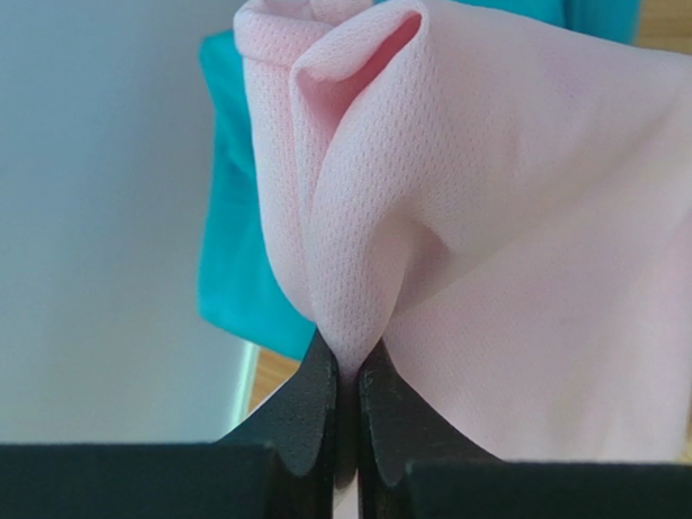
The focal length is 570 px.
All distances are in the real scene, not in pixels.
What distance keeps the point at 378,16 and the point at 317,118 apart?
0.022 meters

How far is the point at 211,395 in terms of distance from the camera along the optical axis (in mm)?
512

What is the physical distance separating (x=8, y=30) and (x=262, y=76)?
31.3 centimetres

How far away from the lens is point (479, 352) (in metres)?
0.171

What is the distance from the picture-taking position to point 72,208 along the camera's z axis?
396mm

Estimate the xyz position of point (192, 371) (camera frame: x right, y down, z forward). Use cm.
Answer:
(-13.4, 9.8, 49.5)

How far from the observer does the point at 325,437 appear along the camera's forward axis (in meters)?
0.077

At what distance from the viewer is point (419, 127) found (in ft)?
0.352

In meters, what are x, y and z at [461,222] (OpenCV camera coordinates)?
(0.027, -0.008, 0.130)

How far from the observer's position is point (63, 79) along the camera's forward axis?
371 millimetres

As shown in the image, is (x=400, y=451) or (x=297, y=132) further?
(x=297, y=132)

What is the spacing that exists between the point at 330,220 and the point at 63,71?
0.337 m

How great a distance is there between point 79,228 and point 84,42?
0.125 meters

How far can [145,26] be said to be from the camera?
0.401 metres

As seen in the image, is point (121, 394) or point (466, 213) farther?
point (121, 394)

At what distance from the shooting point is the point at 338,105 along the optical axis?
0.368 ft

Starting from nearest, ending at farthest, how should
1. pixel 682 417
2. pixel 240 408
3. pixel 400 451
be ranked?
pixel 400 451 → pixel 682 417 → pixel 240 408
